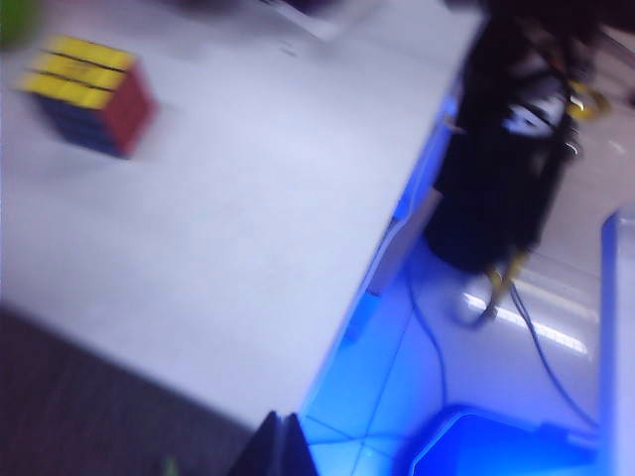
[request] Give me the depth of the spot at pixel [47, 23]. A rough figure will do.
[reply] 16 inches.
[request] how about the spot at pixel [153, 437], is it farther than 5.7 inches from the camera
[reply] Yep.
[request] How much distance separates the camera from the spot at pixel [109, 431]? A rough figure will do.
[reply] 10 inches.
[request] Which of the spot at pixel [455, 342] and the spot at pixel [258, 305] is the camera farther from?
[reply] The spot at pixel [455, 342].
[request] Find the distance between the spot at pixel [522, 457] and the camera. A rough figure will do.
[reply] 38 inches.
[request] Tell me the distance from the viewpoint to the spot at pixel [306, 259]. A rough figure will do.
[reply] 13 inches.
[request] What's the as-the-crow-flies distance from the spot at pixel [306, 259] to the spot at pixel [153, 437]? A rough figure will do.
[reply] 6 inches.
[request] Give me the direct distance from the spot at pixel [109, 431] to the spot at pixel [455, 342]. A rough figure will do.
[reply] 40 inches.
